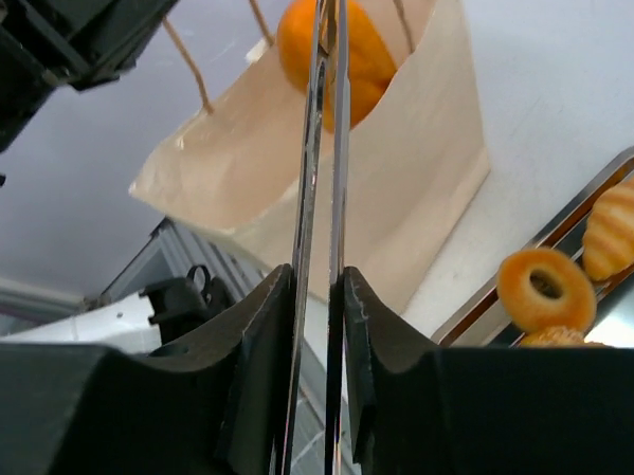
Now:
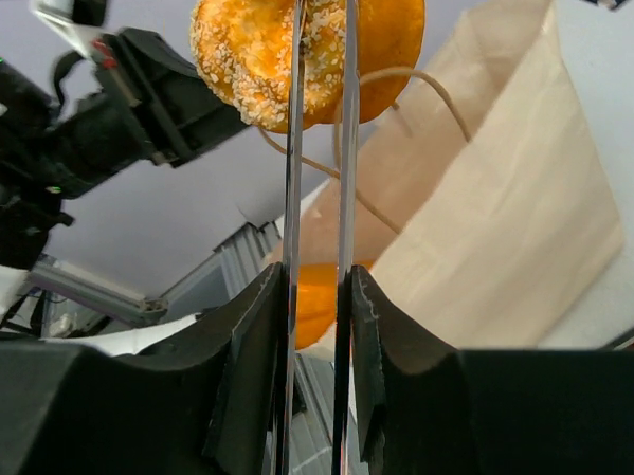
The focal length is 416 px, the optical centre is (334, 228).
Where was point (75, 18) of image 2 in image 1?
moved
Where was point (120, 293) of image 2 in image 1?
[54, 297]
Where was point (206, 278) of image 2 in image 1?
[148, 265]
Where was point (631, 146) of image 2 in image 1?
[542, 54]
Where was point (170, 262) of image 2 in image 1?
[105, 255]
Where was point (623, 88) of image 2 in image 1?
[528, 2]
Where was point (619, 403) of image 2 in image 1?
on the gripper
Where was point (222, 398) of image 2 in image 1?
on the gripper
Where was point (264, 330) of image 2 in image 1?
on the gripper
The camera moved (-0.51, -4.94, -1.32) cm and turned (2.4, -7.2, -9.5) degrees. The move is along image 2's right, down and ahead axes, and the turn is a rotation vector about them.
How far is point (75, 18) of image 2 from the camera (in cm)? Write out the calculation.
Match in image 1: it moved, so can't triangulate
Depth ≈ 28.3 cm
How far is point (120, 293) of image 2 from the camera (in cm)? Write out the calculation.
Match in image 1: (54, 297)
Lens distortion: small
With the camera's turn undone = (54, 297) rotated by (-2.4, 7.2, 9.5) degrees = (115, 269)
Shift in y = 269 - 293 = -24 px
Pixels from centre = 269 - 228 = 41 px
Depth = (focal length · move down - pixels from centre · move ahead) / shift = (416 · (-4.94) - 41 · (-1.32)) / (-24) = (-2055.04 - (-54.12)) / (-24) = -2000.92 / (-24) = 83.4 cm
